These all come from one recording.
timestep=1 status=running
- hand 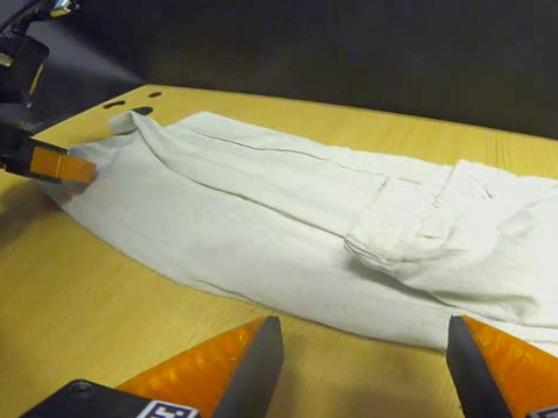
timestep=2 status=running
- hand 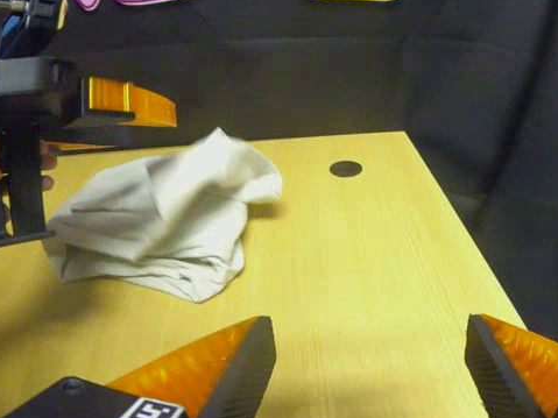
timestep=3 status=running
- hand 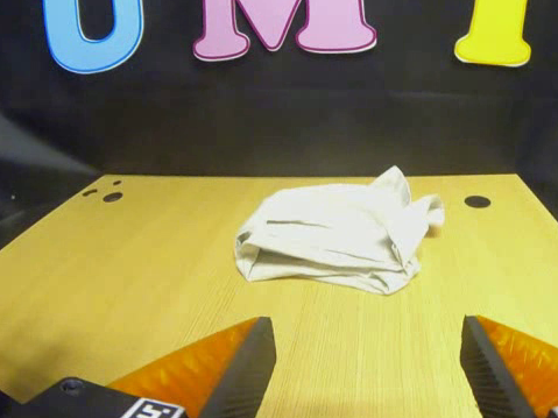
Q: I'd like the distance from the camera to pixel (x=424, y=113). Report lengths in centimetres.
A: Approx. 59.2 cm
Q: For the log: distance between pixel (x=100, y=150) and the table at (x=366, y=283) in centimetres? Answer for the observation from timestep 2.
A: Approx. 67.3 cm
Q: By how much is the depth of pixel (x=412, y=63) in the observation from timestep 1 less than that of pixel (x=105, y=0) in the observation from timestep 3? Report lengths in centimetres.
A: 13.1 cm
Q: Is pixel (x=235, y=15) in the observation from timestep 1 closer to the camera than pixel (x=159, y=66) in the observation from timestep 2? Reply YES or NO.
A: YES
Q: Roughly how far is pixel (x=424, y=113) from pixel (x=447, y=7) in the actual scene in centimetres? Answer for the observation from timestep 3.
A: Approx. 21.7 cm
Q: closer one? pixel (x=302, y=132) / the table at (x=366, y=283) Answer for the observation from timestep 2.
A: The table at (x=366, y=283)
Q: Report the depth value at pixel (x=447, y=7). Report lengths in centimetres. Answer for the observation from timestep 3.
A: Approx. 45.2 cm
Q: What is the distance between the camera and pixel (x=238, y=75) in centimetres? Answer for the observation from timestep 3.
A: Approx. 61.5 cm
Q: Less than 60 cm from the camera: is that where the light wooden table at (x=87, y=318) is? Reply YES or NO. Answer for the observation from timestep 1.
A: YES
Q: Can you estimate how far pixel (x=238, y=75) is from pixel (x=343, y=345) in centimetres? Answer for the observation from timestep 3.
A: Approx. 51.7 cm
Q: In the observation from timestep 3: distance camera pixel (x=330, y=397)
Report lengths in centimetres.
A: Approx. 27.4 cm
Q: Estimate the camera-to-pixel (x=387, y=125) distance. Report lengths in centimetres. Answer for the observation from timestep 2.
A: Approx. 67.2 cm
